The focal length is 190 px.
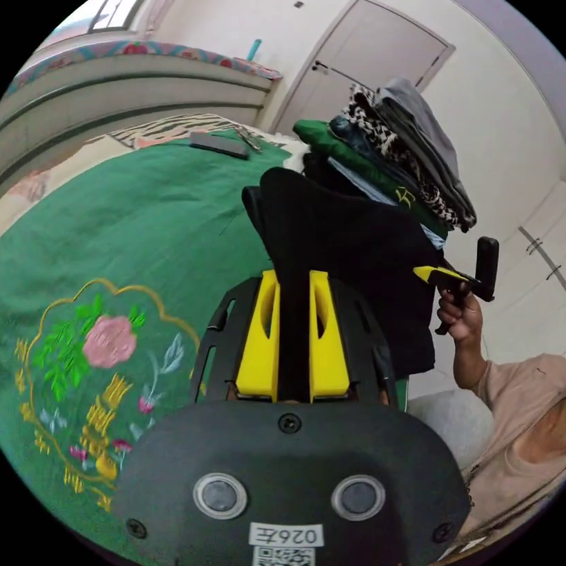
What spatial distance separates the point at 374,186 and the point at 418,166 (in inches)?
4.21

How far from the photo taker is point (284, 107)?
4.460 ft

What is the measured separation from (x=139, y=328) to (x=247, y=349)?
15.7cm

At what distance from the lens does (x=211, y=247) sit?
252mm

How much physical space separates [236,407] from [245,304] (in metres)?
0.052

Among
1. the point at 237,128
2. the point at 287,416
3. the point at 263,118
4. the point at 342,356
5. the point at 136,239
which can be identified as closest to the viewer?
the point at 287,416

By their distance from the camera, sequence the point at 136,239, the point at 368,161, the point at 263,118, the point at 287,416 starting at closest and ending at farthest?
1. the point at 287,416
2. the point at 136,239
3. the point at 368,161
4. the point at 263,118

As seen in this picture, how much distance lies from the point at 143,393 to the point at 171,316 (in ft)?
0.273

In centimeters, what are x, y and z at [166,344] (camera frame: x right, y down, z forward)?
(-11.5, 6.1, 16.8)

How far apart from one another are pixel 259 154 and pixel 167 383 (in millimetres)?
562

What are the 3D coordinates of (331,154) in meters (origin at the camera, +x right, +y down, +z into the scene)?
(0.095, -0.256, 0.329)

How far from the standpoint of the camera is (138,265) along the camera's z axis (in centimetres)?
19.4

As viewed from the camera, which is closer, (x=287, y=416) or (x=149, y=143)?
(x=287, y=416)

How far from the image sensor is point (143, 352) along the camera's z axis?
15.4 cm

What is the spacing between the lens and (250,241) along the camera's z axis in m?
0.288

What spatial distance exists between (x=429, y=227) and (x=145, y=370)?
0.529 meters

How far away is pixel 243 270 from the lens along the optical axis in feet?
0.836

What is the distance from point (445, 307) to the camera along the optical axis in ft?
0.773

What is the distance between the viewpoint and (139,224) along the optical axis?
0.221 metres

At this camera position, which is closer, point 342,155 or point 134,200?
point 134,200

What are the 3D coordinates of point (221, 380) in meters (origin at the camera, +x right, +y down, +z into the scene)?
(-0.023, 0.036, 0.065)

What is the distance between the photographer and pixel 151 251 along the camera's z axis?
21.0cm
